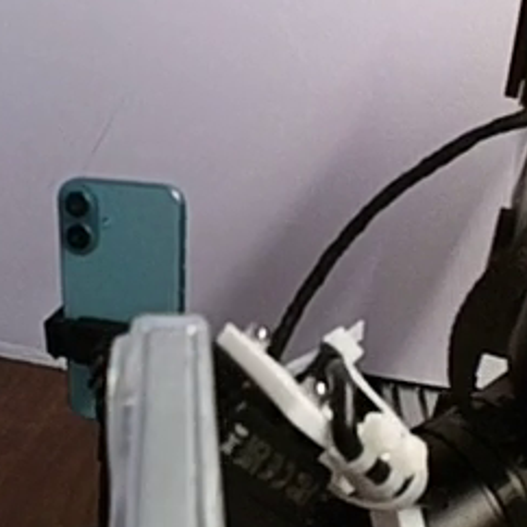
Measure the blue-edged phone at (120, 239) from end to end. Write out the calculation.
True span ≈ 7.6 cm
Opposite edges: (119, 318), (122, 181)
Apparent span = √((122 − 119)² + (318 − 181)²) = 137 px
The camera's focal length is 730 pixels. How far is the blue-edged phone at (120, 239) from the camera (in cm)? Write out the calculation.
Depth = focal length × true span / apparent span = 730 × 7.6 / 137 = 40.5 cm
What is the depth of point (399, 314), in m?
0.726
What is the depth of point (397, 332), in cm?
73.4
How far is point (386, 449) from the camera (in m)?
0.164
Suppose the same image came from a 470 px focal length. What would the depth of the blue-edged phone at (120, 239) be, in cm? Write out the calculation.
Depth = focal length × true span / apparent span = 470 × 7.6 / 137 = 26.1 cm
